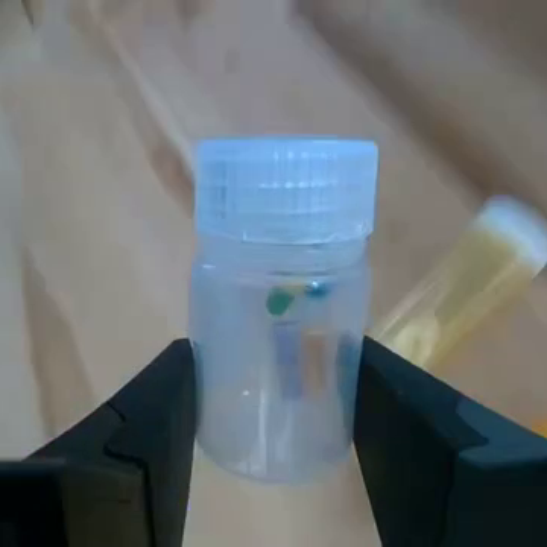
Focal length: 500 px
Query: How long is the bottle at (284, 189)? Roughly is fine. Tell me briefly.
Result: Roughly 0.06 m.
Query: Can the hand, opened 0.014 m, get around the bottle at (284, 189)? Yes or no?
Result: no
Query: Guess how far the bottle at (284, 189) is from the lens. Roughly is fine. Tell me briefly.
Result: Maybe 0.08 m.
